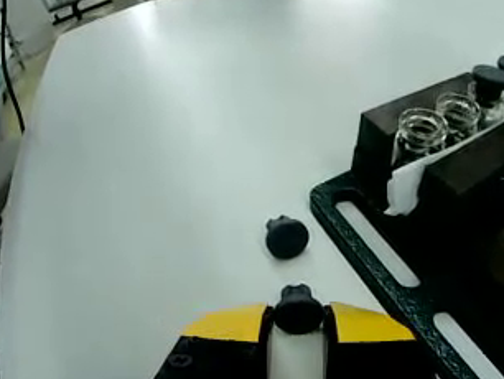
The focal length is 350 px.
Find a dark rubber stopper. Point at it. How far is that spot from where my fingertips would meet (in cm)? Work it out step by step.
Where the fingertips would meet: pixel (299, 300), depth: about 12.5 cm
Dark rubber stopper: pixel (289, 236), depth: about 14.4 cm
Ahead = object depth - fingertip depth = 14.4 - 12.5 = 1.9 cm
Right of the fingertips: about -0.4 cm
Down from the fingertips: about -2.1 cm
Distance = sqrt(ahead^2 + right^2 + down^2) = sqrt(1.9^2 + (-0.4)^2 + (-2.1)^2) = 2.9 cm
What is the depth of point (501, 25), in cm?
34.8
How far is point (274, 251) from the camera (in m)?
0.14
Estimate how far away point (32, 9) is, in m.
2.64
